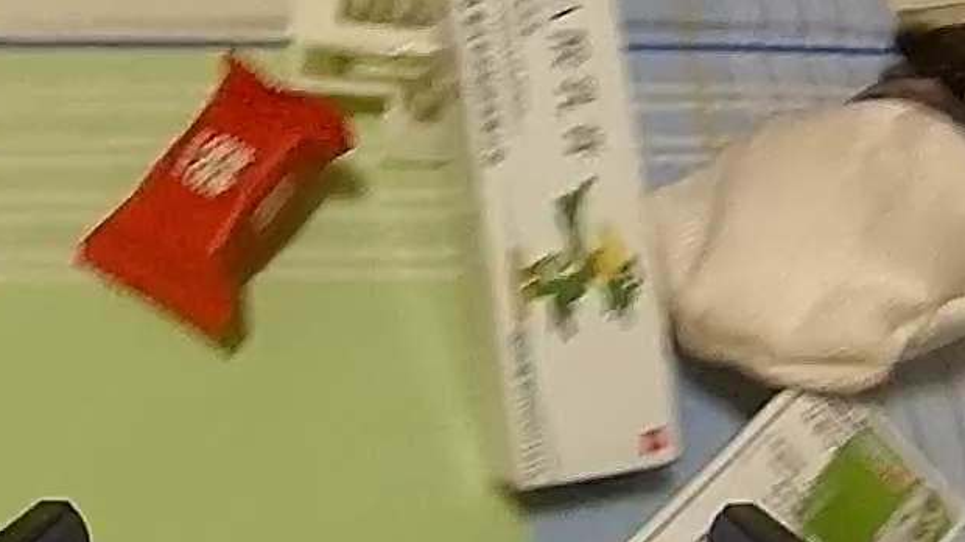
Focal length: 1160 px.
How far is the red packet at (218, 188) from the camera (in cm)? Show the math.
Actual size ≈ 6.3 cm
Endpoints: (149, 304), (280, 87)
Size in pixels = √((280 − 149)² + (304 − 87)²) = 253 px
Distance from the camera = focal length × actual size / size in pixels = 1160 × 6.3 / 253 = 28.9 cm
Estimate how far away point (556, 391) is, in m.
0.250
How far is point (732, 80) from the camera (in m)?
0.340
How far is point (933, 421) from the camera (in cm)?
29.0
